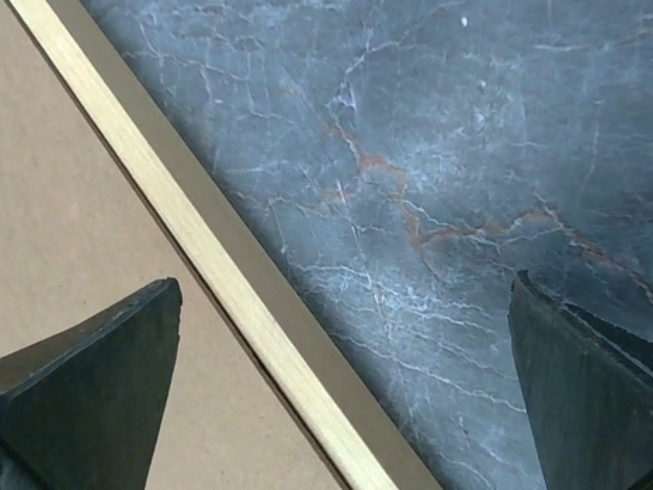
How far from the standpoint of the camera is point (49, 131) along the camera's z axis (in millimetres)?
250

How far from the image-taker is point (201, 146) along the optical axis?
207 mm

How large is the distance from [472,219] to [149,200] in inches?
4.36

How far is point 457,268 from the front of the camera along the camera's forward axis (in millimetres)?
162

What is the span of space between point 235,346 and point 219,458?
4.9 cm

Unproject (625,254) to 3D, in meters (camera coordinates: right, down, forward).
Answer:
(0.069, 0.002, 0.137)

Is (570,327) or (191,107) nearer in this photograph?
(570,327)

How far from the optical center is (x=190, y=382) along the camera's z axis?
0.750ft

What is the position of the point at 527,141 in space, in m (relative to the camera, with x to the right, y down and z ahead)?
(0.049, -0.025, 0.144)

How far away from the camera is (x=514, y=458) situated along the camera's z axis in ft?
0.538

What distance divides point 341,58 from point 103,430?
0.373 ft

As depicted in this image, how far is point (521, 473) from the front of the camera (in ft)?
0.538

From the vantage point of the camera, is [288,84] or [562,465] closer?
[562,465]

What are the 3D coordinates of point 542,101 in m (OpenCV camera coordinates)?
(0.051, -0.034, 0.140)

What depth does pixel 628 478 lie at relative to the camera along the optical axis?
0.085 meters

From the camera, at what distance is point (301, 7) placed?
173 millimetres

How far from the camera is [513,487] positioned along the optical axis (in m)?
0.166

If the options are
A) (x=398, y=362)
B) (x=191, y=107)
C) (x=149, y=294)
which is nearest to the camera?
(x=149, y=294)

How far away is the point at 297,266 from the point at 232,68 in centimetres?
6.6

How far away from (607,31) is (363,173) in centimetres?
7.2

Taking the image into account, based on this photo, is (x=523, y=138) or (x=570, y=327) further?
(x=523, y=138)

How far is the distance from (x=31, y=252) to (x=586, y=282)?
0.780ft

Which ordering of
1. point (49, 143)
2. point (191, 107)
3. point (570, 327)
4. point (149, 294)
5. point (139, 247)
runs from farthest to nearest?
point (49, 143)
point (139, 247)
point (191, 107)
point (149, 294)
point (570, 327)
